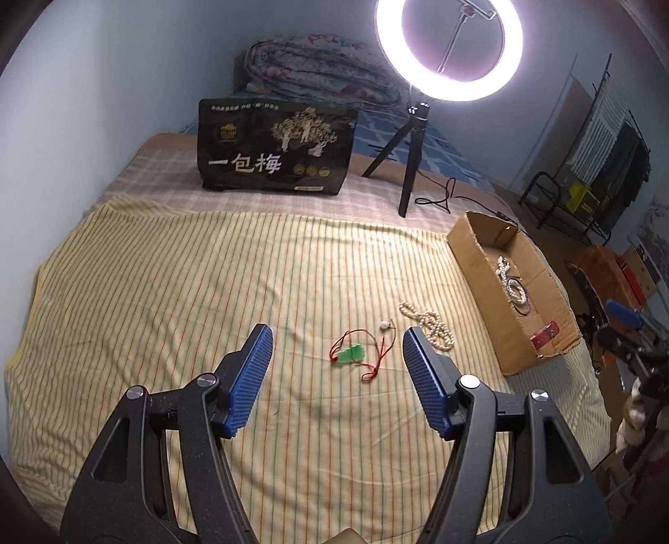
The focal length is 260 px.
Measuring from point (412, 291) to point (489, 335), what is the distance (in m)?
0.13

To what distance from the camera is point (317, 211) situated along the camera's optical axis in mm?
386

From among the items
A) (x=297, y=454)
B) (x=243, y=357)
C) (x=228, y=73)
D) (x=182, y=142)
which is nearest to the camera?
(x=243, y=357)

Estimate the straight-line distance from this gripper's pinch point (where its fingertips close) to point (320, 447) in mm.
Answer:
131

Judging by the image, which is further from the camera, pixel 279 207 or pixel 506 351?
pixel 279 207

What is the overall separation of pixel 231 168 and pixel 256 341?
327 mm

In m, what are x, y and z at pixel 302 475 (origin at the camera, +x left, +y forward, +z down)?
(0.027, 0.159, 0.173)

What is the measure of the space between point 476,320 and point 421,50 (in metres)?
0.40

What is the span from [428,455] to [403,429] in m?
0.04

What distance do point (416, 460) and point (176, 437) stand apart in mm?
215

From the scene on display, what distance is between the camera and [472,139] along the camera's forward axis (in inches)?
62.40

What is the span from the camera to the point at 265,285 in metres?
0.28

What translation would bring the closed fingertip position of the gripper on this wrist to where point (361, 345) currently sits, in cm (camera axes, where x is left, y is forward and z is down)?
(-2.7, 12.4, 4.7)

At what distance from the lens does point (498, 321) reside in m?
0.28

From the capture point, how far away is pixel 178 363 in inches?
7.53

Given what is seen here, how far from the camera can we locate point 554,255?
1314 millimetres

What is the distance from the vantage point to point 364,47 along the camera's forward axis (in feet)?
2.55

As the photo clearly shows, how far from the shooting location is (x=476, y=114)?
1431 mm

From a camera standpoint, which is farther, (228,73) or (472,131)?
(472,131)

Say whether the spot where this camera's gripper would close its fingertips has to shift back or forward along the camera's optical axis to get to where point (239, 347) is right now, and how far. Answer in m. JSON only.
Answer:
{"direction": "forward", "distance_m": 0.090}

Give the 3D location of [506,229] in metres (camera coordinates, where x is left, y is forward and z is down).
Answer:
(-0.326, 0.410, -0.068)

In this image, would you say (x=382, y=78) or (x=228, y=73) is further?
(x=382, y=78)

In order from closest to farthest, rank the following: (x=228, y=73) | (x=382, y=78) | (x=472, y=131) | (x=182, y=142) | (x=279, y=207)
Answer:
(x=279, y=207)
(x=182, y=142)
(x=228, y=73)
(x=382, y=78)
(x=472, y=131)

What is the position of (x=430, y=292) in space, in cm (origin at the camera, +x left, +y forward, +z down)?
(-12.6, 32.7, 3.6)

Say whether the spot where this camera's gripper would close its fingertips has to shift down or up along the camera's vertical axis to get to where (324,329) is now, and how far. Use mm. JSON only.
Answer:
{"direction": "down", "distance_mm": 31}

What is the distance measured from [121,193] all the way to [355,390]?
1.460 ft

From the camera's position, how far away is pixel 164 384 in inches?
6.87
